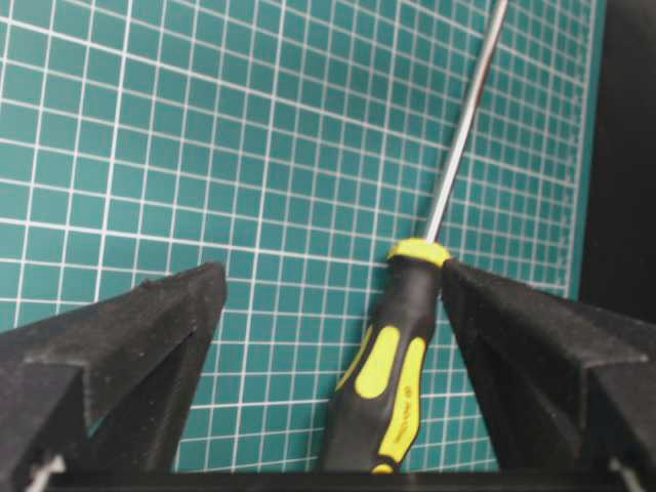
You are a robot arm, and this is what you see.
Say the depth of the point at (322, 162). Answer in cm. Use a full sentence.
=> The point at (322, 162) has a depth from the camera of 21.4 cm.
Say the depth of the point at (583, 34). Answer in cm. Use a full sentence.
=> The point at (583, 34) has a depth from the camera of 29.8 cm.
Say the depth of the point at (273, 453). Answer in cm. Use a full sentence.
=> The point at (273, 453) has a depth from the camera of 21.4 cm.
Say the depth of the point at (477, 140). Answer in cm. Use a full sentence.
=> The point at (477, 140) has a depth from the camera of 25.9 cm.
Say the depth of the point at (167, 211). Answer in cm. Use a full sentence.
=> The point at (167, 211) has a depth from the camera of 18.3 cm.
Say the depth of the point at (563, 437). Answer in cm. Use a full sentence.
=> The point at (563, 437) has a depth from the camera of 11.8 cm.
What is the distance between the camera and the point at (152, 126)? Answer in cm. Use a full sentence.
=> The camera depth at the point at (152, 126) is 17.7 cm.
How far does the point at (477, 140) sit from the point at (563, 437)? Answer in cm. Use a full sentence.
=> The direct distance between the point at (563, 437) and the point at (477, 140) works out to 16.1 cm.
